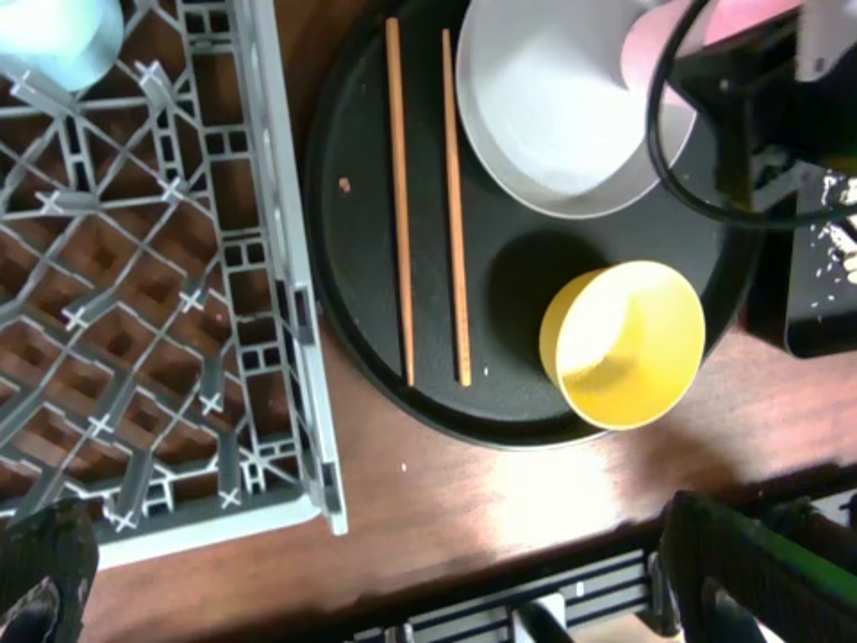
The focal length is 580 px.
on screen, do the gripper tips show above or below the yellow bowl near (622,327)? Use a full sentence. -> The gripper tips appear below the yellow bowl near (622,327) in the picture.
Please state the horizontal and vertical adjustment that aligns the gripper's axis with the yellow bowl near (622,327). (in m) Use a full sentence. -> The sideways and vertical offset from the gripper's axis to the yellow bowl near (622,327) is 0.186m right and 0.130m down.
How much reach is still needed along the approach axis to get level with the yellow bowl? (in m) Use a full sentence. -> Along the tool axis, the yellow bowl sits beyond the tool tip by 0.333m.
